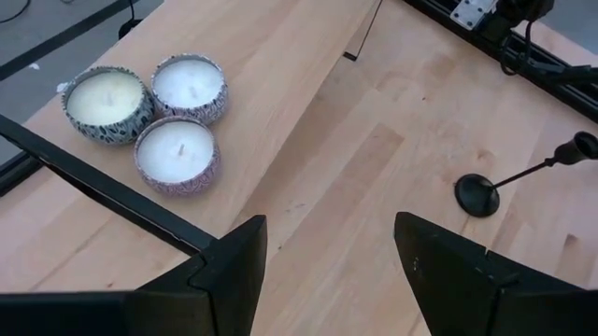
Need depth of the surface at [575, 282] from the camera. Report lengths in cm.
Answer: 42.8
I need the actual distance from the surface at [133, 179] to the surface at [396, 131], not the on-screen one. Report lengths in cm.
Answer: 38.0
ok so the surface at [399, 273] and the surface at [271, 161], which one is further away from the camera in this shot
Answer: surface at [399, 273]
